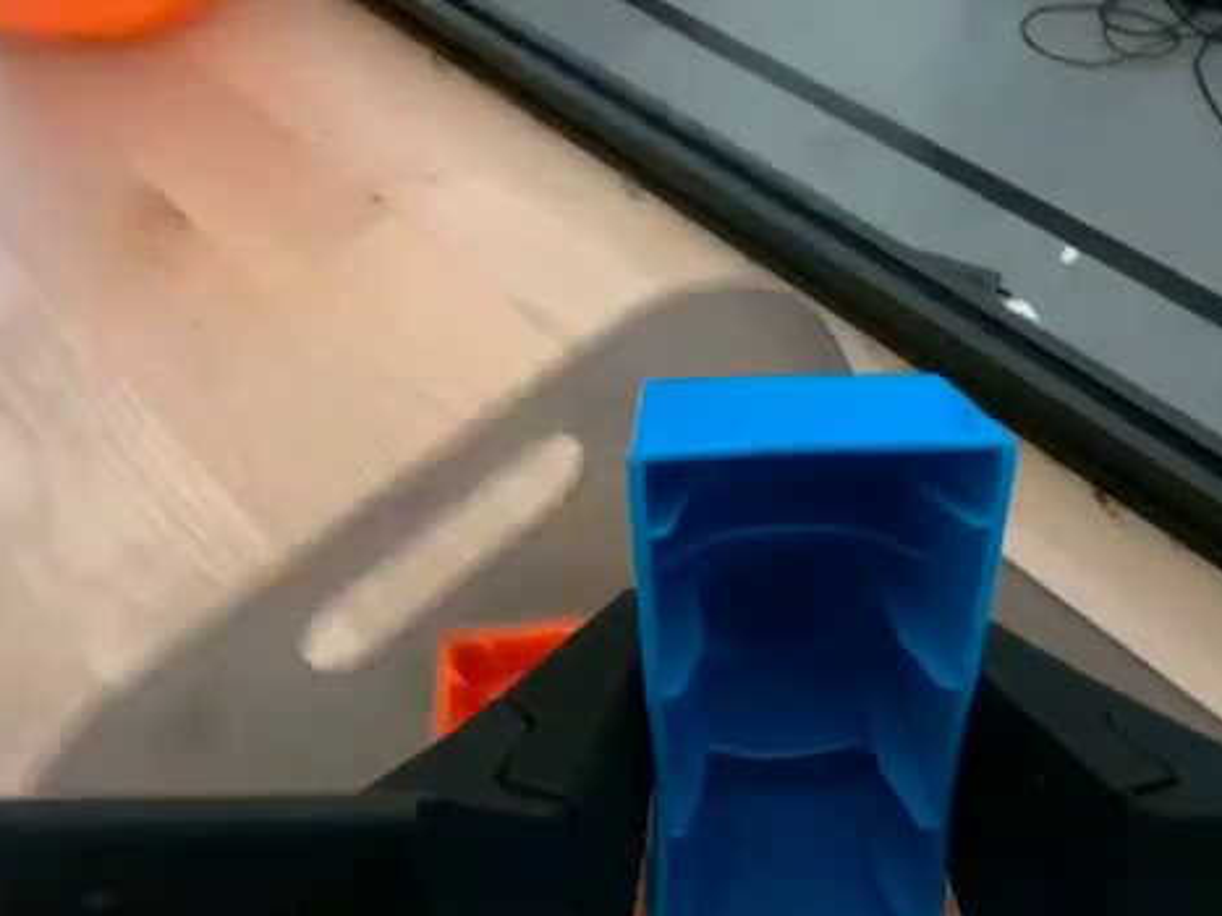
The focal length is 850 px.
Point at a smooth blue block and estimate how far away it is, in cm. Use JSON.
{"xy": [820, 482], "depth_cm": 8.2}
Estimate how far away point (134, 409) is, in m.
0.236
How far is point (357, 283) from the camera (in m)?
0.262
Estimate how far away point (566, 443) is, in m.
0.230
